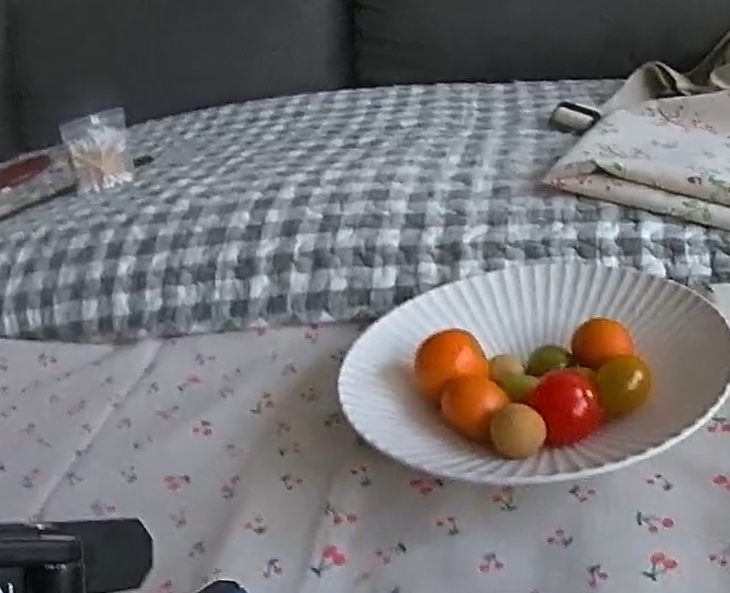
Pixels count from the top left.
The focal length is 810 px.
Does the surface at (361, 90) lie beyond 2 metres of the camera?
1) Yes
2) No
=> 2
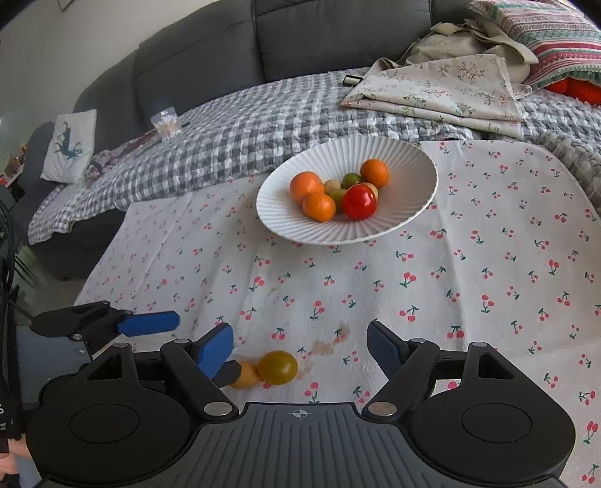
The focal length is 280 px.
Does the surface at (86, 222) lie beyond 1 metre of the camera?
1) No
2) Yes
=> 1
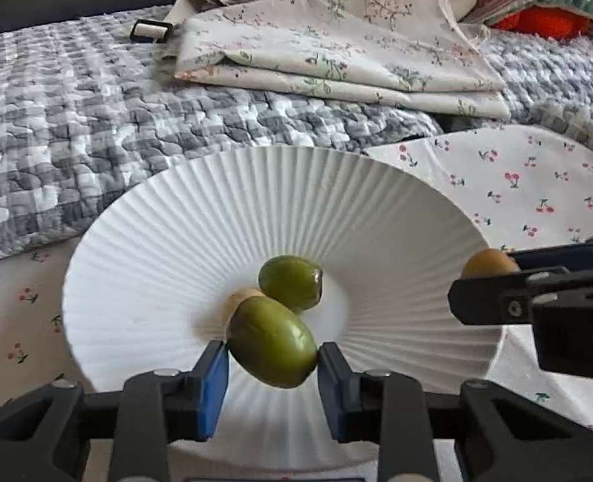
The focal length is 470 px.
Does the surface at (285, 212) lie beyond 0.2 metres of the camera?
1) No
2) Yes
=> 2
